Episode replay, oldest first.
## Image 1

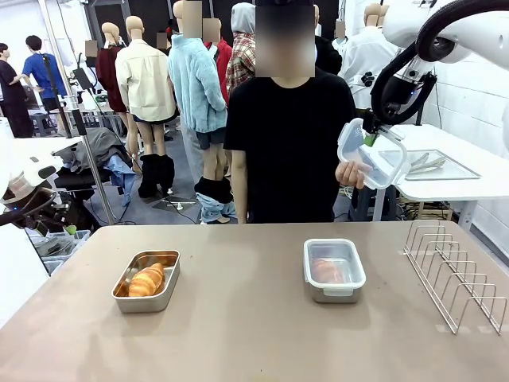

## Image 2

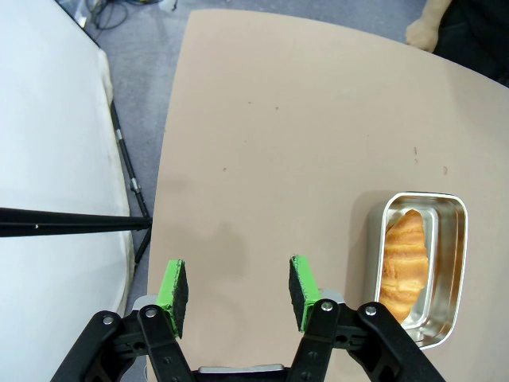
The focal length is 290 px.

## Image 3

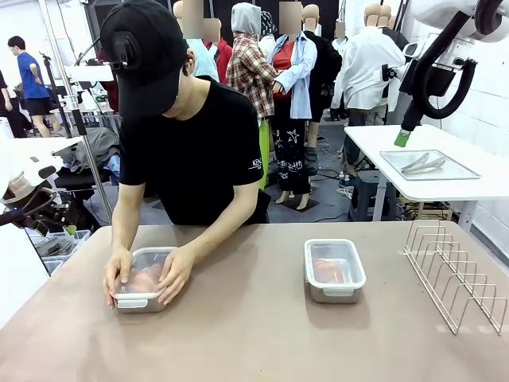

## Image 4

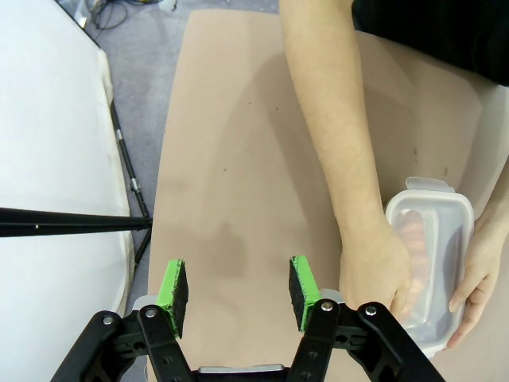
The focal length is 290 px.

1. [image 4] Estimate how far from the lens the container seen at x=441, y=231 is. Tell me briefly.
Its depth is about 0.253 m.
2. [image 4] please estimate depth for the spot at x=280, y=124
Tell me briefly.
Depth: 0.332 m.
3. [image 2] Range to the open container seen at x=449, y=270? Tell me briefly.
Depth: 0.294 m.
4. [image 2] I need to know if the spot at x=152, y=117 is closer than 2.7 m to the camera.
Yes.
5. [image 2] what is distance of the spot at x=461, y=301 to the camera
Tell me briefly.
Somewhere near 0.320 m.
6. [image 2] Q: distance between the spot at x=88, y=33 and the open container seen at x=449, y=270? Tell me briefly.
approx 1.597 m
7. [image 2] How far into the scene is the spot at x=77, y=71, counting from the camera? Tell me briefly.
Maybe 0.947 m.
